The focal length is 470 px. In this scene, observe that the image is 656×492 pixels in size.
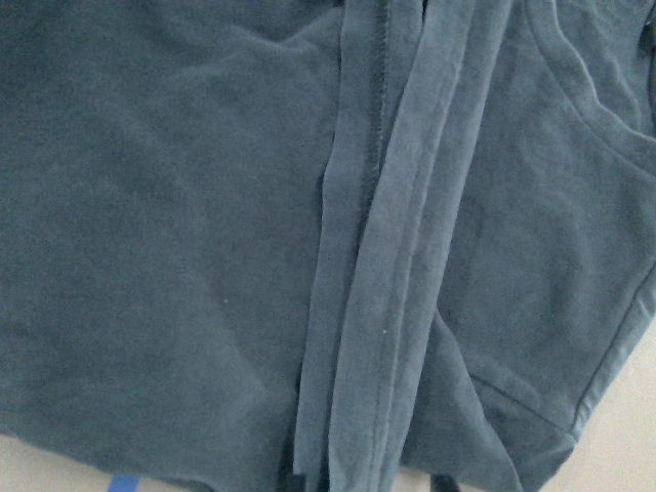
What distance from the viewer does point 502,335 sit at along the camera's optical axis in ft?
0.661

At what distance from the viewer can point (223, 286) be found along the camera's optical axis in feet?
0.593

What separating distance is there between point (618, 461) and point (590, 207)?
0.369ft

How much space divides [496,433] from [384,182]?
0.370 ft

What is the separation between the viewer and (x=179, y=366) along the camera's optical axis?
0.170 metres

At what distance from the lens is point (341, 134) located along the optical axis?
199mm

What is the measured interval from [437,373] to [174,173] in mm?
132

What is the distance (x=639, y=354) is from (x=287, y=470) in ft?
0.540

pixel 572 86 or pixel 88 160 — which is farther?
pixel 572 86

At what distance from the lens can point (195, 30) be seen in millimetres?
198

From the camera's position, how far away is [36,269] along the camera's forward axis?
17.2 cm

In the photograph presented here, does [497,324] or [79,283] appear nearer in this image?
[79,283]

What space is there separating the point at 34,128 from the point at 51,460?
0.402 feet

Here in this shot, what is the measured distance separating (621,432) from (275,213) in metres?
0.179

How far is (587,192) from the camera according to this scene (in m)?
0.215

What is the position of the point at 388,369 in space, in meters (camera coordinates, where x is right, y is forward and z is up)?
(0.023, 0.180, -0.047)

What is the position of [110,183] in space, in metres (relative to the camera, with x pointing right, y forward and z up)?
(-0.084, 0.181, 0.023)

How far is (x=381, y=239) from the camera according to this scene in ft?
0.605

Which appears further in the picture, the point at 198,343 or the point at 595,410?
the point at 595,410

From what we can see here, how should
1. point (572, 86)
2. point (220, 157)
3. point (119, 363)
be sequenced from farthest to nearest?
1. point (572, 86)
2. point (220, 157)
3. point (119, 363)

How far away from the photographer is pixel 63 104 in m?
0.183

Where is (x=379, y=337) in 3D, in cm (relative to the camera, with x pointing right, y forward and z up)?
(1.9, 18.1, -3.6)

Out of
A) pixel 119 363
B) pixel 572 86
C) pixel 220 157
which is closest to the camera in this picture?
pixel 119 363
